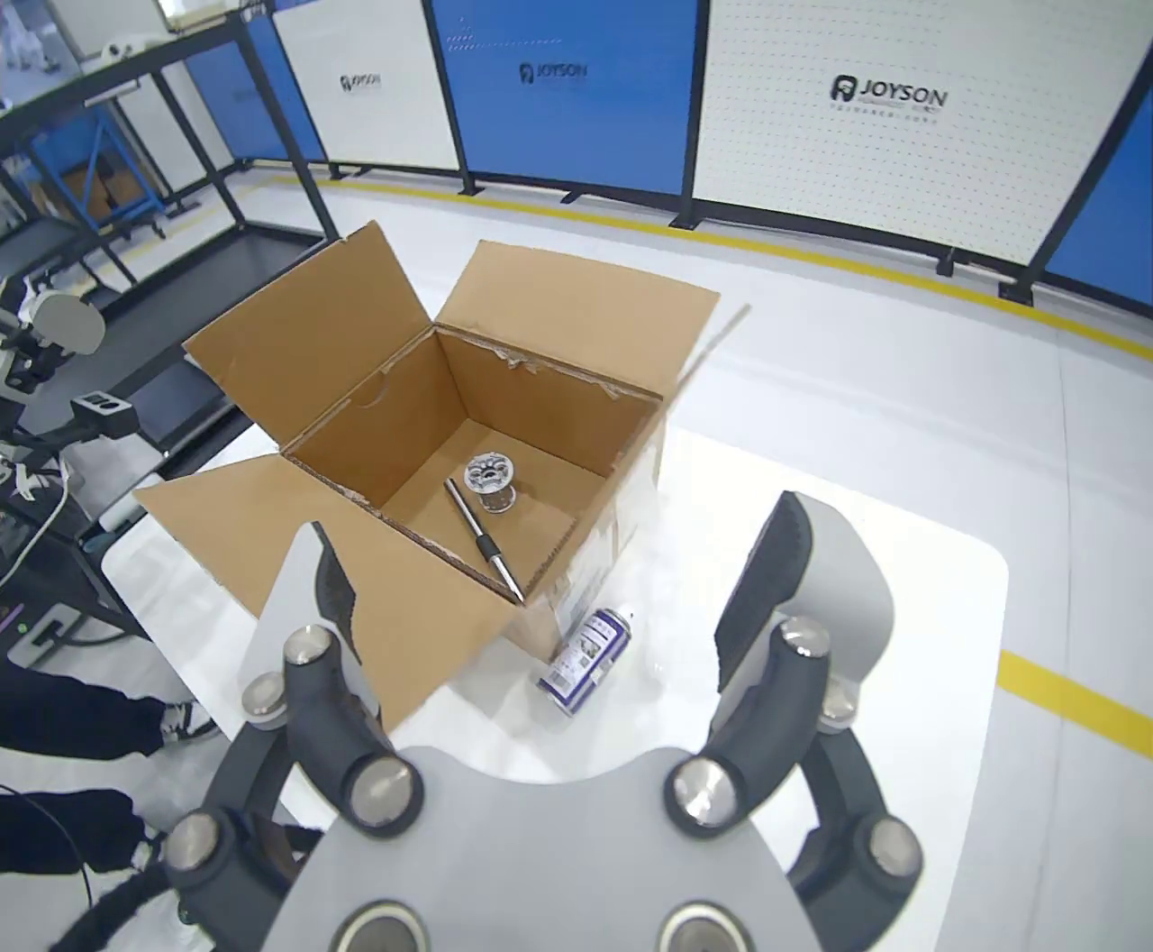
- Judging by the image, how wide do you think the small blue-and-white can is (centimeters)? Round it.
= 4
- Please report the distance between the lens and the slim metal rod. In centimeters, please. Round it.
= 49
- Determine the length of the small blue-and-white can. In centimeters, please. Round it.
= 9
- In terms of depth, which comes first from the camera: the small silvery spool or the small blue-and-white can?
= small blue-and-white can
